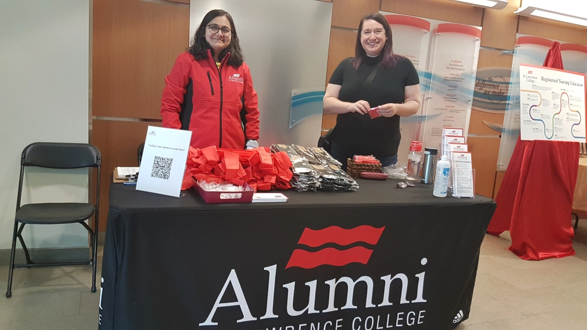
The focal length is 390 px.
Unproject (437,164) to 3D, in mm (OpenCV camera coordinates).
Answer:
(671, -1, 1821)

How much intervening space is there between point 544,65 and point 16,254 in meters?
4.49

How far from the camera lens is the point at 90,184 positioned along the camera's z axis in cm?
280

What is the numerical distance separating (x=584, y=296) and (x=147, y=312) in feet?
9.37

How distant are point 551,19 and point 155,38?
4.01 metres

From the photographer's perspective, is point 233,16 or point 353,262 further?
point 233,16

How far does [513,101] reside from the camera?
4.30 m

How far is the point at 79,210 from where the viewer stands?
2.33 metres

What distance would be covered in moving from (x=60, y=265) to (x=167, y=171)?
1.51m

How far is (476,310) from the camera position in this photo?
92.7 inches

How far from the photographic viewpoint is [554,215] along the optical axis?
3.45 m

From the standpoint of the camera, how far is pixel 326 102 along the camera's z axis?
2.57 metres

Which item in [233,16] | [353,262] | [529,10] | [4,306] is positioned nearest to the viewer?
[353,262]

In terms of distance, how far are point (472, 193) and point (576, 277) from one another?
1.90 metres

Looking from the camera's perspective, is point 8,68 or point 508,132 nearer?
point 8,68

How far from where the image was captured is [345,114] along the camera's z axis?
2.59 metres

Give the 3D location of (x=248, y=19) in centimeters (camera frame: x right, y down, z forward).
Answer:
(-37, -121, 323)

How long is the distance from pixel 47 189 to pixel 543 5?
4763 mm

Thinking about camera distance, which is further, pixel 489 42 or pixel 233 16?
pixel 489 42

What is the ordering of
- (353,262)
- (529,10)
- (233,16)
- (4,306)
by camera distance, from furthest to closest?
(529,10) > (233,16) > (4,306) > (353,262)

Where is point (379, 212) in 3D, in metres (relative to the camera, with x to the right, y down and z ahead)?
(0.36, 0.20, 1.64)

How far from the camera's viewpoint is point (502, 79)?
4.19 m

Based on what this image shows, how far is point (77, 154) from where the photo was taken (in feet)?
8.30
